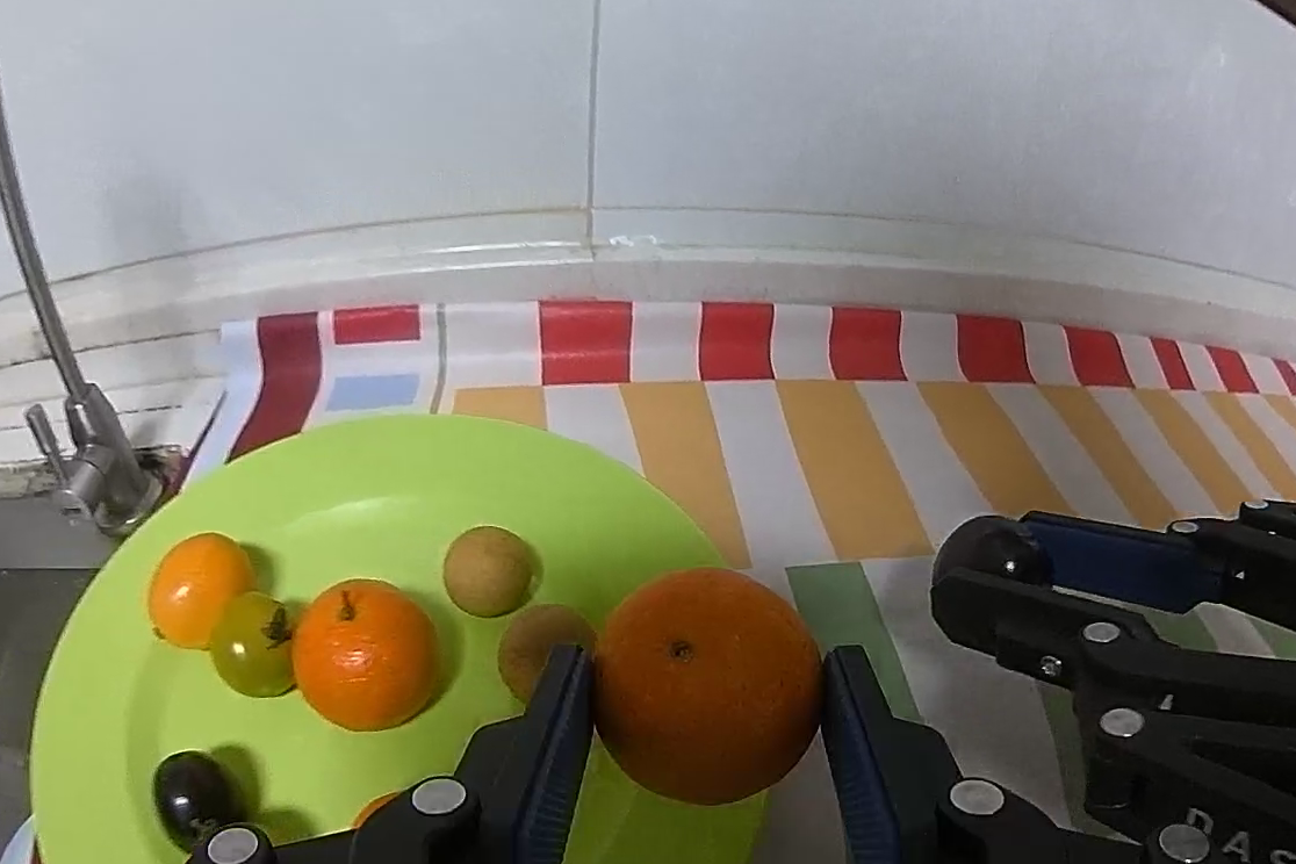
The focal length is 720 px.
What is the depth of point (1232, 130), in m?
0.307
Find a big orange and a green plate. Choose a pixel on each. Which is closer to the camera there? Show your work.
Big orange: at (706, 699), depth: about 10.5 cm
Green plate: at (135, 717), depth: about 15.0 cm
Depths: 10.5 < 15.0
Closer to the camera: big orange
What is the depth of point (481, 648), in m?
0.196
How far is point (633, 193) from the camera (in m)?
0.300
